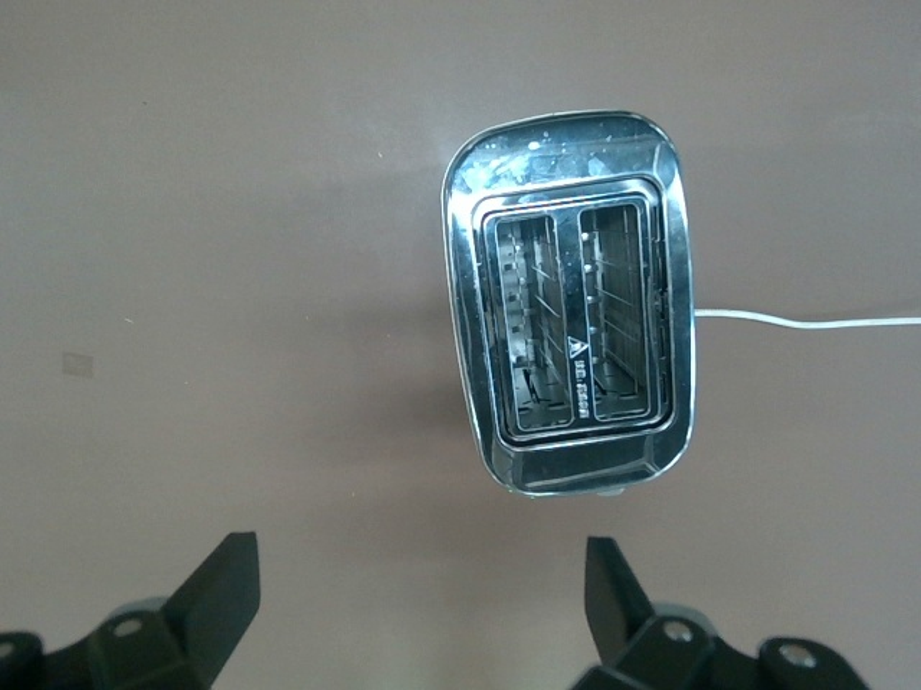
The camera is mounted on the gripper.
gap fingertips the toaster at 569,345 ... 22.2 cm
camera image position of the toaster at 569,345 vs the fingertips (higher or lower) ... higher
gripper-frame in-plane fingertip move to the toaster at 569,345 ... right: 8.1 cm and up: 3.7 cm
